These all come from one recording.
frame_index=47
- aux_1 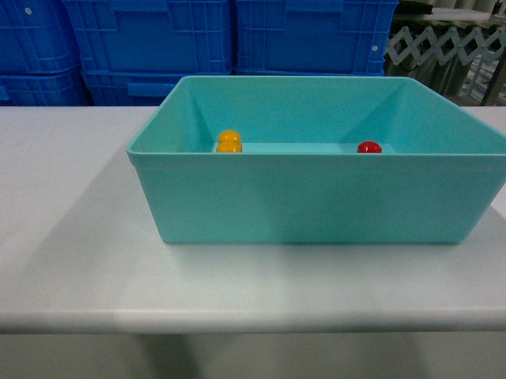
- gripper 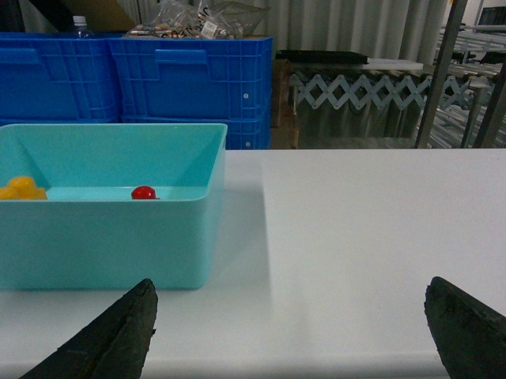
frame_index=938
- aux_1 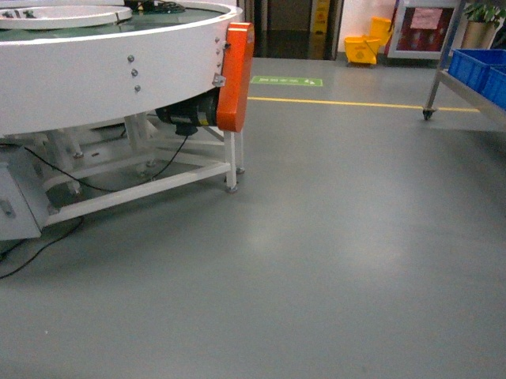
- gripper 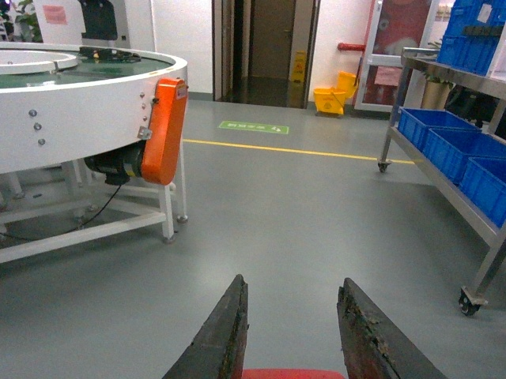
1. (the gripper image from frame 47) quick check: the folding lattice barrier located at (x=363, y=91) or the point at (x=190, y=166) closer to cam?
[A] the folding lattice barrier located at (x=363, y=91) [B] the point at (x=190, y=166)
[B]
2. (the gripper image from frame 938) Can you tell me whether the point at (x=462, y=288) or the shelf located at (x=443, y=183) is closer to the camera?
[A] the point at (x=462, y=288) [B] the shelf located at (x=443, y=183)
[A]
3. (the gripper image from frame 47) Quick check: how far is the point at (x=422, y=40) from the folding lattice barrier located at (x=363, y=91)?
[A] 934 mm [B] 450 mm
[A]
